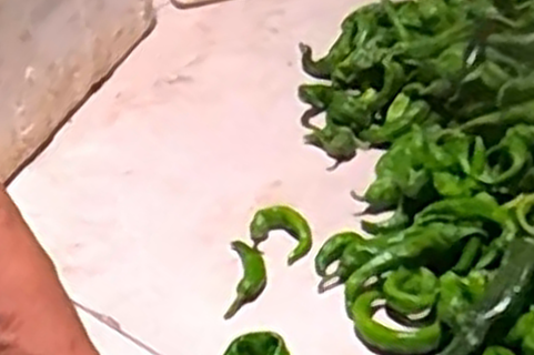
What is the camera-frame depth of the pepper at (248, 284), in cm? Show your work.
Opposite edges: (238, 240), (230, 317)
Real span across the view: about 6.8 cm
Span in the image = sqrt((238 - 230)^2 + (317 - 240)^2) = 77 px
Focal length: about 840 px
Distance = focal length * real span / span in the image = 840 * 6.8 / 77 = 74.2 cm
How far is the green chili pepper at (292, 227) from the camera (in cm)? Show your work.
Opposite edges: (254, 215), (311, 247)
Real span across the view: about 6.1 cm
Span in the image = sqrt((311 - 254)^2 + (247 - 215)^2) = 65 px
Distance = focal length * real span / span in the image = 840 * 6.1 / 65 = 78.8 cm
